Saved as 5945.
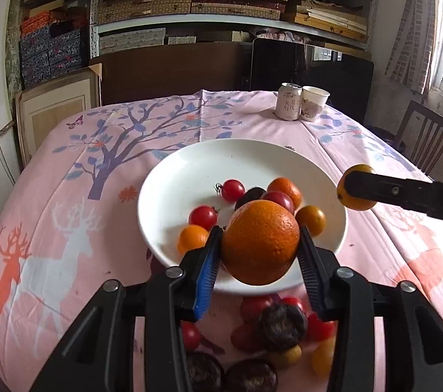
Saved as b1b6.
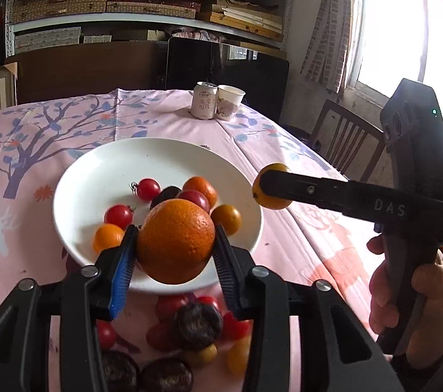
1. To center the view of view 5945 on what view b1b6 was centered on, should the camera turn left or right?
right
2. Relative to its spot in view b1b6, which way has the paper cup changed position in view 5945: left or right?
right
